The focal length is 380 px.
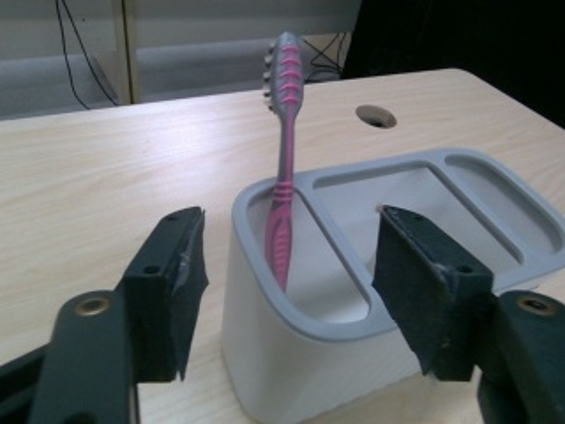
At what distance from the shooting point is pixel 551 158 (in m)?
0.469

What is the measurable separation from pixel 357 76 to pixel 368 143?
1.294m

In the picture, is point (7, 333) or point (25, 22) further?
point (25, 22)

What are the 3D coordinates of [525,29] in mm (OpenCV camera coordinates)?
(667, -505, 1102)

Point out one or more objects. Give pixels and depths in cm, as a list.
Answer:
- pink toothbrush (285,168): 16.3 cm

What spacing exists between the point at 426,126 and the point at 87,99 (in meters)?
1.383

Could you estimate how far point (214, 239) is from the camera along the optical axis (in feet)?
0.930

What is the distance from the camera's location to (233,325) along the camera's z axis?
0.181 meters

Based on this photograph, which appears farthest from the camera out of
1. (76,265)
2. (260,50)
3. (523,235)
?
(260,50)

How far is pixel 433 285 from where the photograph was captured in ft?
0.248

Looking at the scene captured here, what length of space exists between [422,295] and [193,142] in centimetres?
31.6

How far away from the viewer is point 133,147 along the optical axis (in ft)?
1.115

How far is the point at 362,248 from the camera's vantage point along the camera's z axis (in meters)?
0.236

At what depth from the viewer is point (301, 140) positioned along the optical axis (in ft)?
1.304

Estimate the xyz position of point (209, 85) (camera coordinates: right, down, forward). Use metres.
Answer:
(-0.337, -0.576, 1.726)

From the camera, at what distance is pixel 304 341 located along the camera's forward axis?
122 millimetres

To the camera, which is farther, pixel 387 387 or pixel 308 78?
pixel 308 78

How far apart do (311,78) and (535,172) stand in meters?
1.721
